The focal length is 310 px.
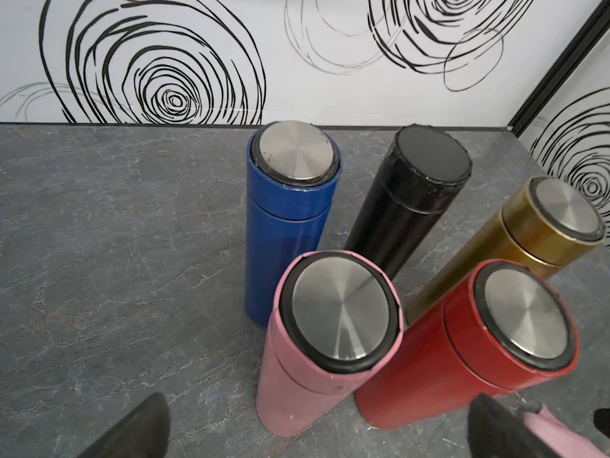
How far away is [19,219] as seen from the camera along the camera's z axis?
38.6 cm

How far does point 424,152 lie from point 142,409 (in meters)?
0.214

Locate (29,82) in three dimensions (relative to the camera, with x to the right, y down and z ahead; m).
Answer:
(-0.398, -0.199, 0.467)

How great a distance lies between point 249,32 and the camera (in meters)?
0.481

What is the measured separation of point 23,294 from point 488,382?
17.10 inches

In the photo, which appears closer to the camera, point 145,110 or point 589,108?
point 145,110

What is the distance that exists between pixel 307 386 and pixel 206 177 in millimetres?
381

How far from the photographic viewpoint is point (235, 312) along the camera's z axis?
36.3 centimetres

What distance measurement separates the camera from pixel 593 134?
595mm

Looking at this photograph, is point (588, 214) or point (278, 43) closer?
point (588, 214)

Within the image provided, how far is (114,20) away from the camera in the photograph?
43.7 cm

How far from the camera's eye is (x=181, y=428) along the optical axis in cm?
29.4

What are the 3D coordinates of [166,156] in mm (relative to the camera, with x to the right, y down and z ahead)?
(-209, -103, 480)

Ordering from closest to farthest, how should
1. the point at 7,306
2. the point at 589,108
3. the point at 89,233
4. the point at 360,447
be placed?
the point at 360,447 → the point at 7,306 → the point at 89,233 → the point at 589,108

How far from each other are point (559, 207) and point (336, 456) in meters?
0.285

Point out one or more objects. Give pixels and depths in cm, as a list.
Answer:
- pink thermos (301,380): 14.8 cm

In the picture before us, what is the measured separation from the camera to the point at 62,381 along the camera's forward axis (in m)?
0.301

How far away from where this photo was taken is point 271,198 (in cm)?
19.8
